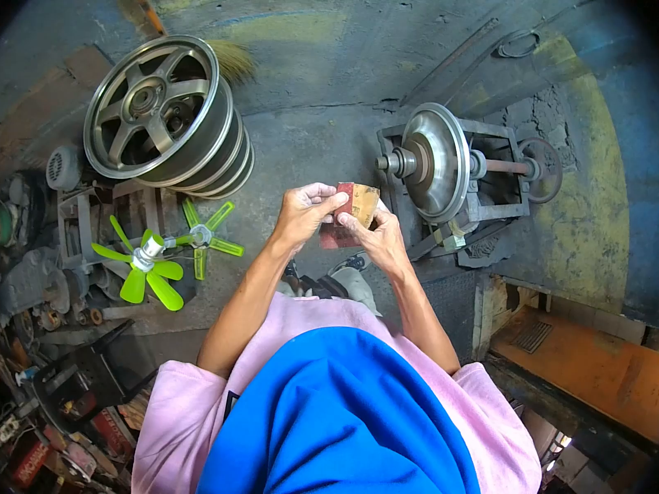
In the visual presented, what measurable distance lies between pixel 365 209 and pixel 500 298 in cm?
177.8

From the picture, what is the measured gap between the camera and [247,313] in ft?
1.138

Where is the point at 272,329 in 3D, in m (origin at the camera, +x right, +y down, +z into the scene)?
(-0.086, 0.126, 0.366)

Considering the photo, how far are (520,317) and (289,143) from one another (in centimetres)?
208.3

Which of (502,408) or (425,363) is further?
(425,363)

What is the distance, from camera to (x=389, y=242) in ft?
1.291

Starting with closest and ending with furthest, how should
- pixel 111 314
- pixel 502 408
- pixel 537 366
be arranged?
pixel 502 408 → pixel 111 314 → pixel 537 366

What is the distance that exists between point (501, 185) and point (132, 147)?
171.9 cm

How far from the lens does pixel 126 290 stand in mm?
553

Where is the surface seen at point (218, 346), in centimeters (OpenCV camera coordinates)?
(-16.4, 14.7, 32.6)

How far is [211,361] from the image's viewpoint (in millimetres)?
318

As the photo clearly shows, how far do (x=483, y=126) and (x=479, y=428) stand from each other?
1010 millimetres

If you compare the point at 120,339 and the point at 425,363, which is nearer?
the point at 425,363

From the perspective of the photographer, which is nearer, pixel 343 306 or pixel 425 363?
pixel 425 363

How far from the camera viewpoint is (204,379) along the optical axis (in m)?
0.265

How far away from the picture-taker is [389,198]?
1.418 meters

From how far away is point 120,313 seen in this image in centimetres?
87.5

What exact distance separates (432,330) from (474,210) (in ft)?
1.900

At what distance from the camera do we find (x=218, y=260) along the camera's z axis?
1.286 m

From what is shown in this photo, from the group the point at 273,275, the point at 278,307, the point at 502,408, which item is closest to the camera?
the point at 502,408

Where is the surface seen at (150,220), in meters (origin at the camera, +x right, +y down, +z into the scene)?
(-0.800, -0.128, 0.923)

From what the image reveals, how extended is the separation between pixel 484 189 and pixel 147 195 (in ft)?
5.973

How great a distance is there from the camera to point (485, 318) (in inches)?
58.67
